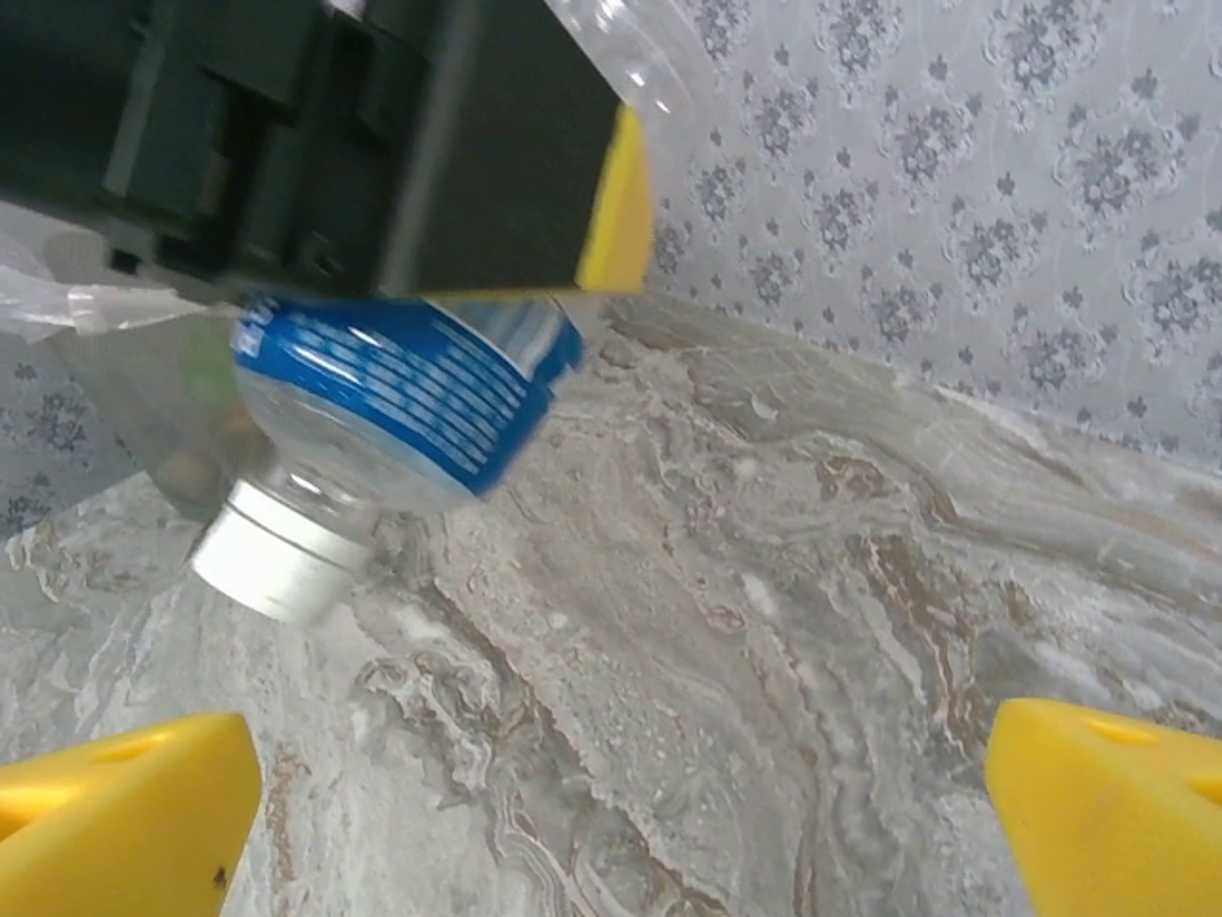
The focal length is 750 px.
Sorting the blue-labelled bottle seen at column 392, row 405 and the white cap seen at column 264, row 554 by pixel row counted from the top, smallest first, which ends up first in the list: the blue-labelled bottle seen at column 392, row 405 or the white cap seen at column 264, row 554?
Answer: the blue-labelled bottle
If the robot collected items in top-down order as shown in the photo, which of the white cap seen at column 264, row 554 or the blue-labelled bottle seen at column 392, row 405 would be collected later?
Answer: the white cap
If the white cap seen at column 264, row 554 were shoved to the left across the picture, would it head toward the middle or the edge?
Answer: the edge
In standard image coordinates, is the x value of the white cap seen at column 264, row 554 less than half the image width?
Answer: yes
